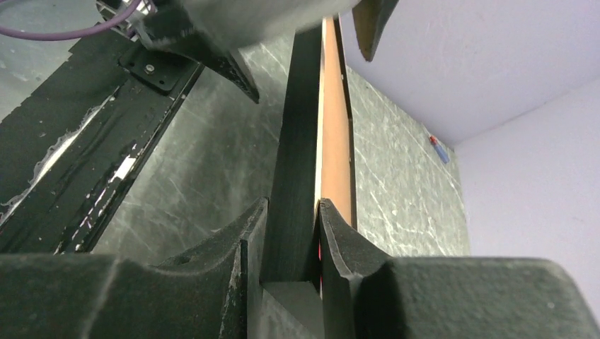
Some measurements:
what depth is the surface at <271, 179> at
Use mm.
463 mm.
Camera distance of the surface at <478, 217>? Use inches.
29.9 in.
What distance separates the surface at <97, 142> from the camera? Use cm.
33.8 cm.
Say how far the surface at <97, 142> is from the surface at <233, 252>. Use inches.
13.2 in.
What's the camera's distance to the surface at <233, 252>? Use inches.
3.3 in.
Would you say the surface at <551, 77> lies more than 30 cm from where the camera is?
Yep.
